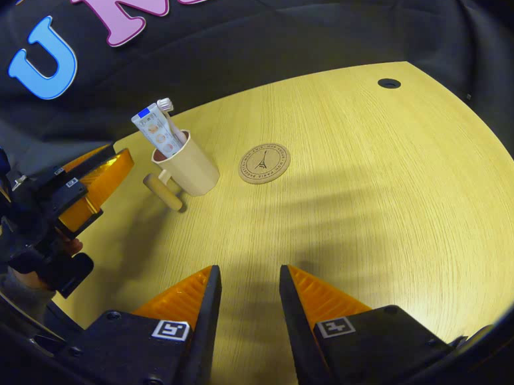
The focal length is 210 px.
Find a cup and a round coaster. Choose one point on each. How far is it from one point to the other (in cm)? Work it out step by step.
Cup: pixel (191, 167), depth: about 34.6 cm
Round coaster: pixel (264, 164), depth: about 36.1 cm
Gap across the image: about 12.3 cm
Depth gap = 36.1 - 34.6 = 1.5 cm
Distance = sqrt(gap across the image^2 + depth gap^2) = sqrt(12.3^2 + 1.5^2) = 12.4 cm
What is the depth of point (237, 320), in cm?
20.4
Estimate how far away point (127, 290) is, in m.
0.295
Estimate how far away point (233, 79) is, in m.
0.538
